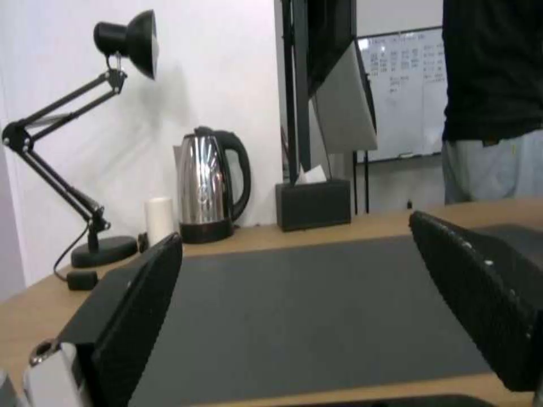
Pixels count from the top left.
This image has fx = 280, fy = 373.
<question>The spot at [16, 327] or the spot at [294, 227]: which one is farther away from the camera? Tell me briefly.</question>
<answer>The spot at [294, 227] is the farther one.</answer>
<question>What's the distance to the spot at [373, 160] from the camera position? Tell me briefly.</question>
<answer>It's 2.809 metres away.</answer>
<question>Guess how far the spot at [309, 322] is from the lens. Tell me briefly.</question>
<answer>Looks like 0.338 metres.</answer>
<question>Please tell me the depth of the spot at [207, 120] as seen from the camera. Tell me briefly.</question>
<answer>0.838 metres.</answer>
<question>2.6 metres: is the spot at [459, 52] farther than that from the camera?</question>
<answer>No.</answer>
<question>distance from camera to the spot at [228, 195]? Tell me briefly.</question>
<answer>About 0.770 metres from the camera.</answer>
